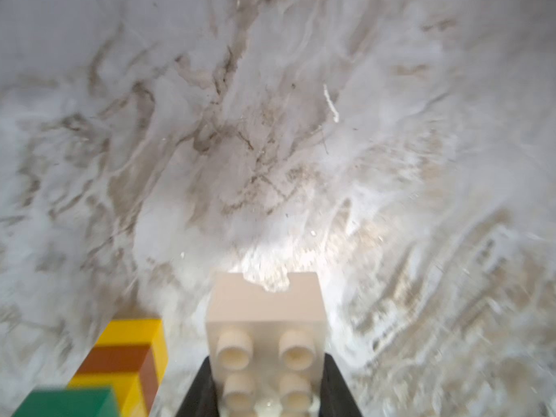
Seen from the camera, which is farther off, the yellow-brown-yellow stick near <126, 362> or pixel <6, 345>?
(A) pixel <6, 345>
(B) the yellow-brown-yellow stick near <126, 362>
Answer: A
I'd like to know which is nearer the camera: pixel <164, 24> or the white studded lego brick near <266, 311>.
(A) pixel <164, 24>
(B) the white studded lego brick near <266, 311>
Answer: B
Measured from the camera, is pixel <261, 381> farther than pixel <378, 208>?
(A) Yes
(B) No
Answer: B
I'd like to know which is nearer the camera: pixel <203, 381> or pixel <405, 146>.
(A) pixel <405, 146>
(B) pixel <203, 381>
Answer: B
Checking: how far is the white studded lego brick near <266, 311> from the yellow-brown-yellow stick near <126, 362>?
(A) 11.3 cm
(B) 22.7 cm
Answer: A
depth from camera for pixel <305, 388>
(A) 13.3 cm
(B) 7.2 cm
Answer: B
